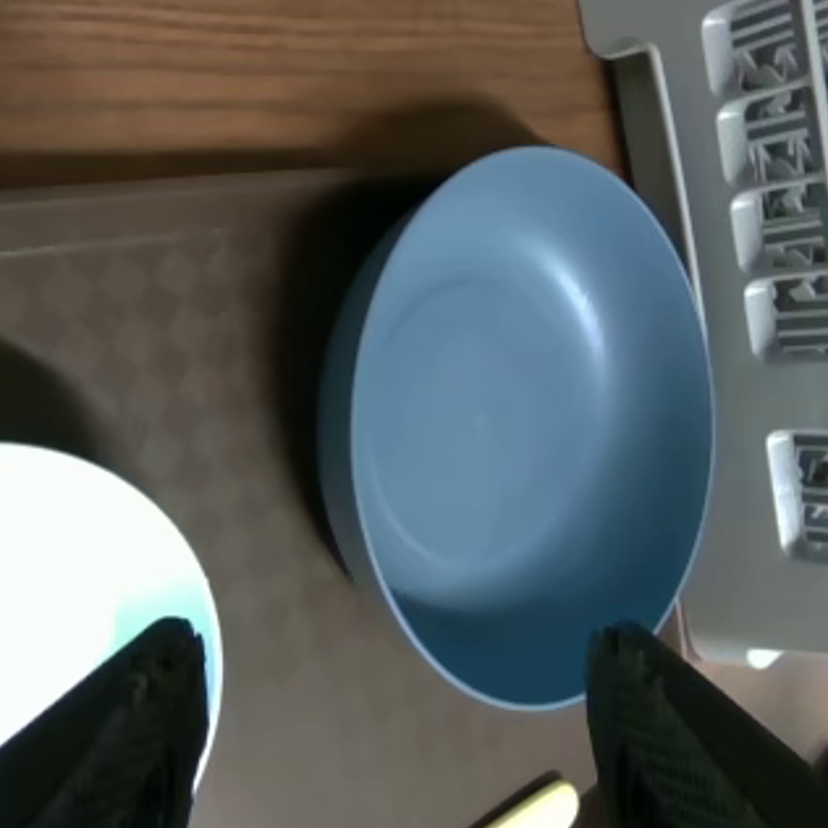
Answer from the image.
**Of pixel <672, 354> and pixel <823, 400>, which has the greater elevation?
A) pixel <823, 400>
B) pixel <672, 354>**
A

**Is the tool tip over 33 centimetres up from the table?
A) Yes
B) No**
B

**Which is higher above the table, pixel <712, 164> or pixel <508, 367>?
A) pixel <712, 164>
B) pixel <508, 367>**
A

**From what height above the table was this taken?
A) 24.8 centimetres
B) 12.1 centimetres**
A

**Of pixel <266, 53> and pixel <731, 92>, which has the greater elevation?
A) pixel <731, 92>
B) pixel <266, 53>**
A

